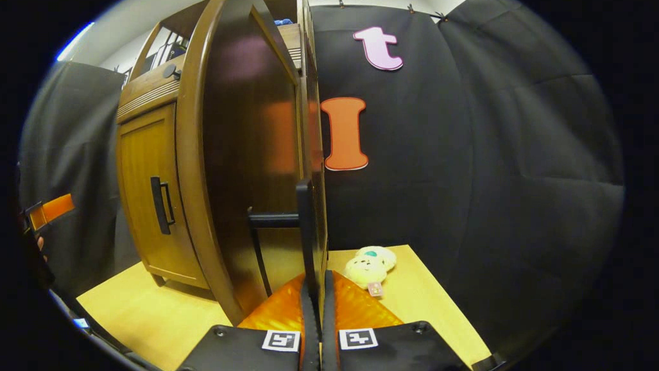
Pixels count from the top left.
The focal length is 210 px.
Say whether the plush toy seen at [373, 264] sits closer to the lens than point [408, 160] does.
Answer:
yes
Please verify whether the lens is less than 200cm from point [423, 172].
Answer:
yes
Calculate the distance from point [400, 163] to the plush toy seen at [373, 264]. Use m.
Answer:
~0.473m
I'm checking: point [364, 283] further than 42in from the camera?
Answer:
no
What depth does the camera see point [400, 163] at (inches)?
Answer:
Its depth is about 32.1in.
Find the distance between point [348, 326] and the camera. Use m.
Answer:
It's 0.068m away.
